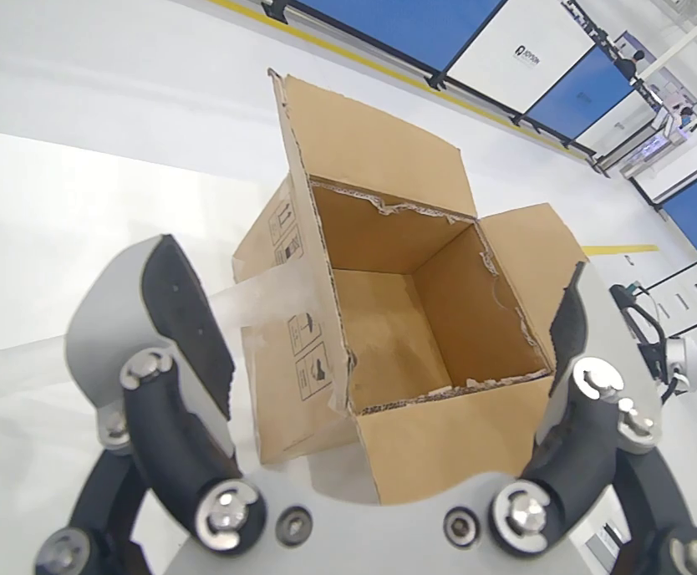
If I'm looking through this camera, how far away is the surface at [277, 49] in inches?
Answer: 78.1 inches.
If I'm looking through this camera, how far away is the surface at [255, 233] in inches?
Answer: 17.3 inches.
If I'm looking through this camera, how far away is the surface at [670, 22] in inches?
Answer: 159.4 inches.
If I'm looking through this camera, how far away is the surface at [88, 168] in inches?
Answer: 17.9 inches.
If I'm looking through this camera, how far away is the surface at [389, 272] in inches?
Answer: 25.0 inches.
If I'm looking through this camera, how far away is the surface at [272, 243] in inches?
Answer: 15.9 inches.
